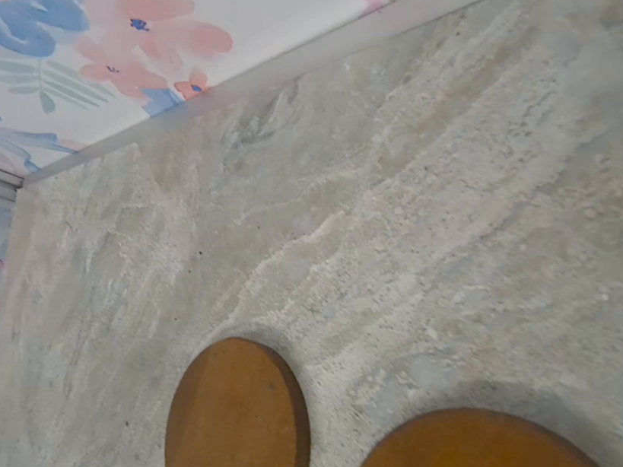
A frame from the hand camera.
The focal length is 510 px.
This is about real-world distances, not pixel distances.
Straight-line distance, the spot at (78, 13) to the spot at (389, 62)? Reply in plain English. -> distance from the spot at (78, 13) to the spot at (389, 62) is roughly 0.221 meters
For this image, determine the depth of the spot at (389, 62). Reply in plain English. -> The distance between the camera and the spot at (389, 62) comes out to 0.280 meters.
Tell me how far into the scene the spot at (205, 284) sits, measured from the camera. Reply in plain English. -> The spot at (205, 284) sits 0.331 meters from the camera.
